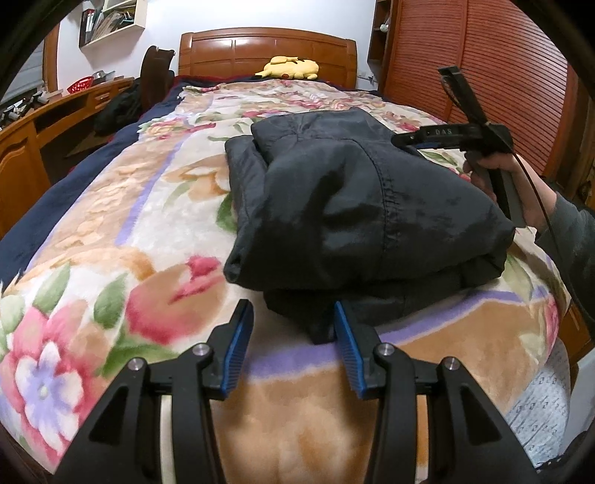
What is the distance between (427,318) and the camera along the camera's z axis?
144mm

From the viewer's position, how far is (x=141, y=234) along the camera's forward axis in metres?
0.193

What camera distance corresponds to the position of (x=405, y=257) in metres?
0.114

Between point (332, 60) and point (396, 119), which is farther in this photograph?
point (332, 60)

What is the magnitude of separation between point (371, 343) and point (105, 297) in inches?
7.39

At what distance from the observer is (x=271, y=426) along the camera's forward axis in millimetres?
88

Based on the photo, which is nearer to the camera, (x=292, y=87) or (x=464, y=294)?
(x=464, y=294)

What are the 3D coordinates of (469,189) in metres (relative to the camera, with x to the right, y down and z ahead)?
(0.123, -0.041, 0.123)

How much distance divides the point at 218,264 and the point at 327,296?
9.2cm

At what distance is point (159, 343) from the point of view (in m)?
0.115

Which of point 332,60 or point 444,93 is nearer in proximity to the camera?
point 444,93

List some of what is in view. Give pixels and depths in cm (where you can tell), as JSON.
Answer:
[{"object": "floral bed", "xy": [123, 209], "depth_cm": 22.6}, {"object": "red basket", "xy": [80, 84]}, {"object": "worktop", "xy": [23, 138]}, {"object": "black jacket", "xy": [356, 209], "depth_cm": 10.5}]

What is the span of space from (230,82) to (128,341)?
161.0 cm

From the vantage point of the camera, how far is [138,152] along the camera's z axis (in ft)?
1.169

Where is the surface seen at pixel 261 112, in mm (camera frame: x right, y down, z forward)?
(-106, -420, 618)

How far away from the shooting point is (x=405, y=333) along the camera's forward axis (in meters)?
0.135

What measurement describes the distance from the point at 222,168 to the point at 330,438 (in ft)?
1.044

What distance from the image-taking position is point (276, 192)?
9.7 cm
